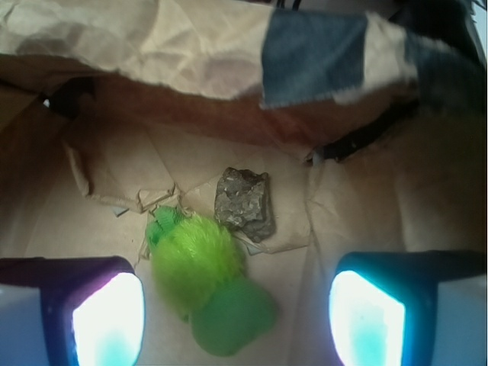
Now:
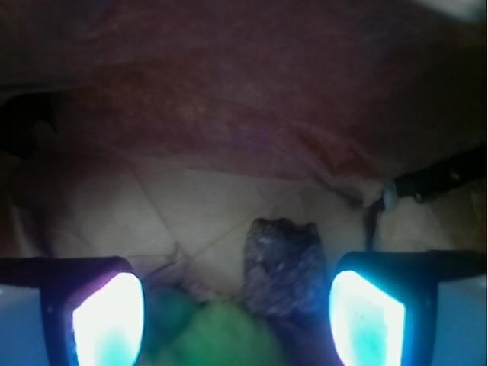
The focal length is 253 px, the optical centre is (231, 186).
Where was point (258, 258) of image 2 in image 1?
[224, 189]
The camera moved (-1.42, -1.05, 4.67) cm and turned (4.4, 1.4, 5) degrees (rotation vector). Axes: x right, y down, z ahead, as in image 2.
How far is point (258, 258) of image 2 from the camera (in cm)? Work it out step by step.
In image 1: (224, 189)
Lens distortion: small
Without the rotation = (224, 189) rotated by (-4.4, -1.4, -5) degrees = (219, 209)
Shift in y = 209 - 258 = -49 px
Pixels from centre = 209 - 186 = 23 px
Depth = (focal length * move down - pixels from centre * move ahead) / shift = (253 * (-1.05) - 23 * 4.67) / (-49) = (-265.65 - 107.41) / (-49) = -373.06 / (-49) = 7.6 cm
